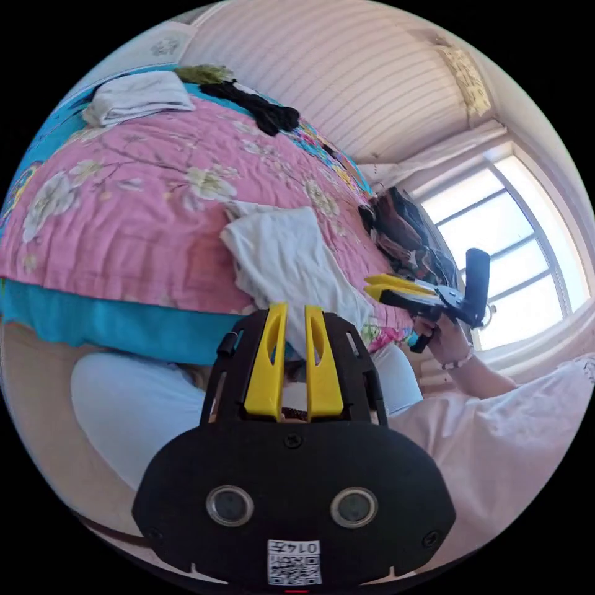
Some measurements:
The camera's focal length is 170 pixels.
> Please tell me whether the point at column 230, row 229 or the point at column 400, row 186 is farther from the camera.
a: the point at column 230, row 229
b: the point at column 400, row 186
b
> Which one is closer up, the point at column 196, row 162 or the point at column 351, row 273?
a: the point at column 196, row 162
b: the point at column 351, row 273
a
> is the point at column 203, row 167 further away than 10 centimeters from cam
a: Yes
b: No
a
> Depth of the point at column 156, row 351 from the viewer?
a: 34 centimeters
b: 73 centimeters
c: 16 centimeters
c
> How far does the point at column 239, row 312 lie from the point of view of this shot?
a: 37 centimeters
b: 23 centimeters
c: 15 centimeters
b
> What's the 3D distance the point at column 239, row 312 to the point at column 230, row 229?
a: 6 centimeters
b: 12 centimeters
b
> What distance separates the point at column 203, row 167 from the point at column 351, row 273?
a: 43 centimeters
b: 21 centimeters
a
